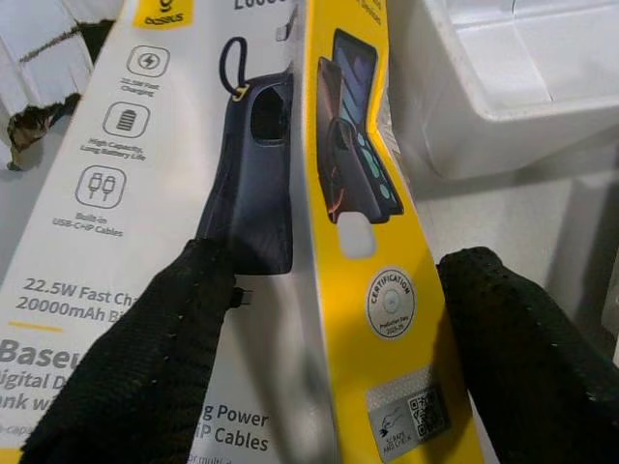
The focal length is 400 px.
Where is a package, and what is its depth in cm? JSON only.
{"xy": [224, 123], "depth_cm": 12.1}
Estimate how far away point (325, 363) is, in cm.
7.7
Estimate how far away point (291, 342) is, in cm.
10.0
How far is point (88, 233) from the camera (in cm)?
11.1
